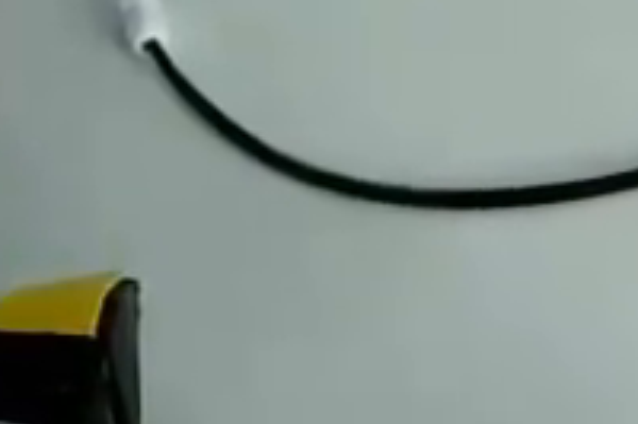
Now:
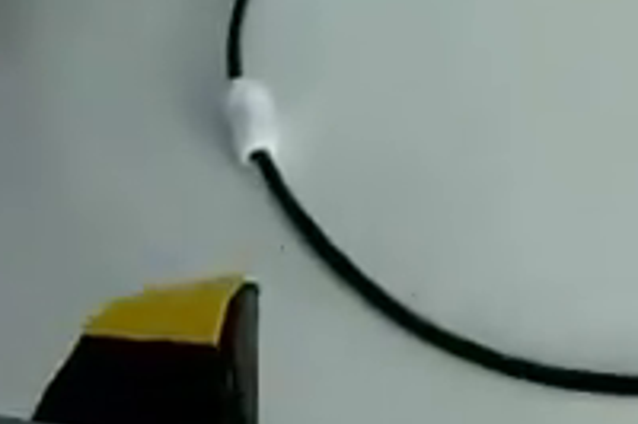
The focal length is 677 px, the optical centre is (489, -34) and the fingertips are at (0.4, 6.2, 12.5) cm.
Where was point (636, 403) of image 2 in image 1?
[512, 213]
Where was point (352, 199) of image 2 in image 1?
[241, 79]
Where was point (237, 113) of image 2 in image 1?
[130, 12]
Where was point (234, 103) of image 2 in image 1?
[127, 4]
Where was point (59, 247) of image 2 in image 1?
out of view
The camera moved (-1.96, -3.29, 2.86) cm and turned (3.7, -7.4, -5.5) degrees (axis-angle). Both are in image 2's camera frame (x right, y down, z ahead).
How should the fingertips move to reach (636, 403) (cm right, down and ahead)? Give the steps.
In image 1: (512, 213)
Lens distortion: too large to triangulate
Depth by eye ≈ 15.8 cm
Right of the camera ≈ 4.1 cm
Down from the camera ≈ 12.3 cm
Offset = (right, down, depth) - fingertips = (4.1, 12.3, 15.8) - (0.4, 6.2, 12.5) = (3.7, 6.1, 3.3) cm
Between the fingers? no
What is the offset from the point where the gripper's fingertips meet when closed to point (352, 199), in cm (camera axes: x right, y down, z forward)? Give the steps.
In image 1: (241, 79)
Lens distortion: too large to triangulate
Depth by eye ≈ 22.1 cm
Right of the camera ≈ -4.7 cm
Down from the camera ≈ 8.0 cm
Offset = (right, down, depth) - fingertips = (-4.7, 8.0, 22.1) - (0.4, 6.2, 12.5) = (-5.1, 1.8, 9.6) cm
Between the fingers? no
